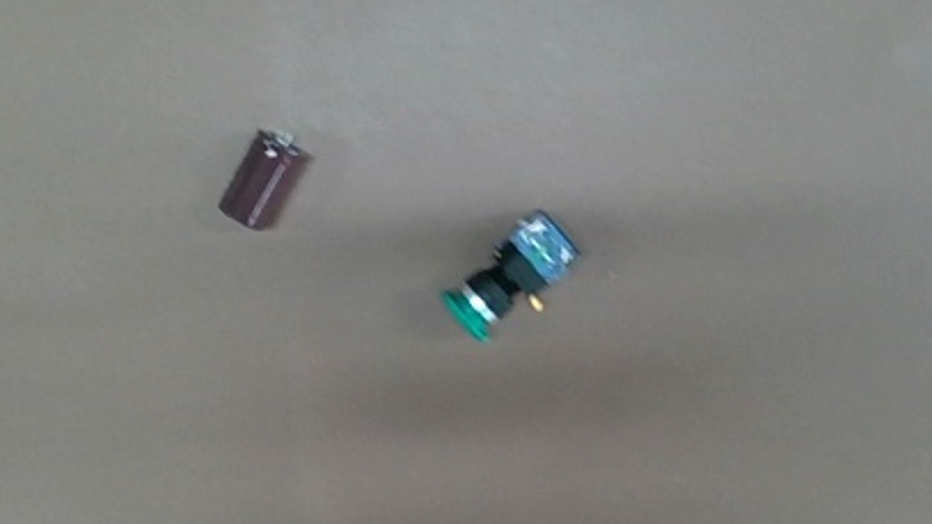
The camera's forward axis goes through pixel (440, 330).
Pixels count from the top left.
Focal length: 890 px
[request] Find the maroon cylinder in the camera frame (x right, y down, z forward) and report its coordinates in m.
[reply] (-0.102, -0.085, 0.497)
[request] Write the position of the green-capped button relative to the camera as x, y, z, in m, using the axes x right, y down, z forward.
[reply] (0.036, -0.031, 0.507)
